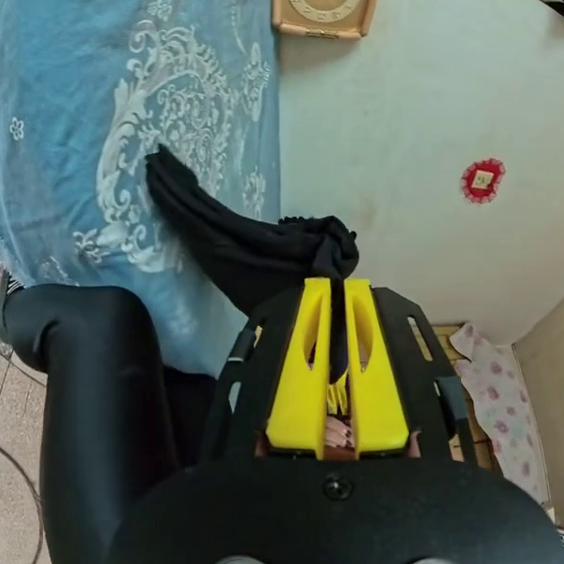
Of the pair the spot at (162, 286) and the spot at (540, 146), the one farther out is the spot at (540, 146).
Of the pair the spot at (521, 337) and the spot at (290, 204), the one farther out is the spot at (521, 337).
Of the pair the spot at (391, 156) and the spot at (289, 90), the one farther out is the spot at (391, 156).
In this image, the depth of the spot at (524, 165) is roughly one hundred nineteen centimetres.
